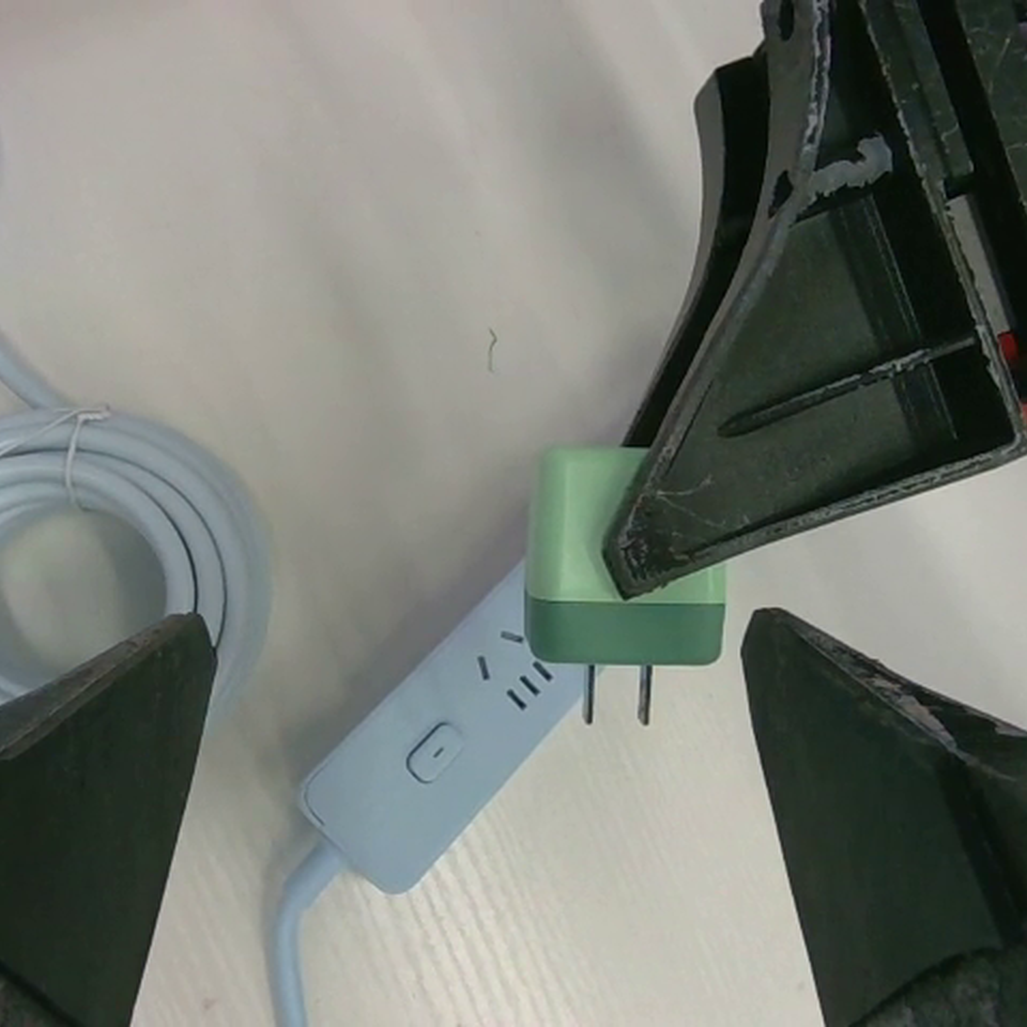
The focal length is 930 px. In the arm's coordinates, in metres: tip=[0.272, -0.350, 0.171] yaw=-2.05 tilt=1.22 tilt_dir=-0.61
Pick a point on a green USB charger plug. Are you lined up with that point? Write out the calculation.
Green USB charger plug: at (591, 630)
Going straight down, the gripper lands at: (317, 722)
Error right in the image ≈ 0.036 m
Error up in the image ≈ 0.009 m
Image right, in the arm's axes = (cos(yaw), sin(yaw)) = (cos(-2.05), sin(-2.05)) = (-0.461, -0.887)
Image up, in the arm's axes = (-sin(yaw), cos(yaw)) = (0.887, -0.461)
Move = error right × image right + error up × image up = 0.036 × (-0.461, -0.887) + 0.009 × (0.887, -0.461) = (-0.009, -0.036) m
Goal = tip + move = (0.272, -0.350) + (-0.009, -0.036) = (0.263, -0.386) m
Distance to move = √((-0.009)² + (-0.036)²) = 0.037 m
Lined up (within 0.02 m)? 0.037 ≥ 0.02, so no
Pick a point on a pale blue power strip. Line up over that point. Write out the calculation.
Pale blue power strip: at (426, 758)
Going straight down, the gripper lands at: (317, 722)
Error right in the image ≈ 0.028 m
Error up in the image ≈ -0.013 m
Image right, in the arm's axes = (cos(yaw), sin(yaw)) = (cos(-2.05), sin(-2.05)) = (-0.461, -0.887)
Image up, in the arm's axes = (-sin(yaw), cos(yaw)) = (0.887, -0.461)
Move = error right × image right + error up × image up = 0.028 × (-0.461, -0.887) + (-0.013) × (0.887, -0.461) = (-0.024, -0.019) m
Goal = tip + move = (0.272, -0.350) + (-0.024, -0.019) = (0.248, -0.369) m
Distance to move = √((-0.024)² + (-0.019)²) = 0.031 m
Lined up before moving (within 0.02 m)? 0.031 ≥ 0.02, so no
